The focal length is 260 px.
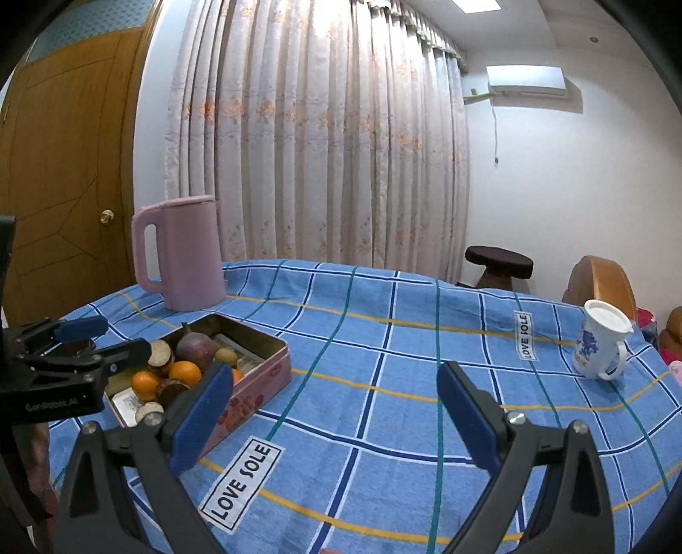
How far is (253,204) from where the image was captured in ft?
3.653

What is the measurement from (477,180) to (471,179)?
0.062 meters

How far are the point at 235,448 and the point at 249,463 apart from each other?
22 mm

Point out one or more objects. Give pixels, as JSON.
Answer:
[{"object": "white floral mug", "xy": [599, 345]}]

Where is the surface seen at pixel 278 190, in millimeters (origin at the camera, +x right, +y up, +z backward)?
(-262, 488, -1178)

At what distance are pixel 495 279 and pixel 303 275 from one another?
6.235 feet

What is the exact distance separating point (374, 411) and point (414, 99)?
2.062 metres

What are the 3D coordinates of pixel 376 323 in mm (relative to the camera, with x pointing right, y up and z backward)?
(70, -51, -415)

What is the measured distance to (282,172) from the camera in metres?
1.157

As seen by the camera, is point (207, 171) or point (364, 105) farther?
point (364, 105)

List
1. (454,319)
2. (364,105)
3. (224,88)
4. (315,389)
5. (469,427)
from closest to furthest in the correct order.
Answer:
(469,427), (315,389), (454,319), (224,88), (364,105)

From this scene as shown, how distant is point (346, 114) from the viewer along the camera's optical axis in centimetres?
123.6

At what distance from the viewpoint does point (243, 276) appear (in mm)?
554

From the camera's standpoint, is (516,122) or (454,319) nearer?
(454,319)

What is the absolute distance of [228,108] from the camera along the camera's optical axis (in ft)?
2.810

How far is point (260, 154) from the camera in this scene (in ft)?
3.368

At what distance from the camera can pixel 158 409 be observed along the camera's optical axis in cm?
18.7

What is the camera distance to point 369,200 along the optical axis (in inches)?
56.67
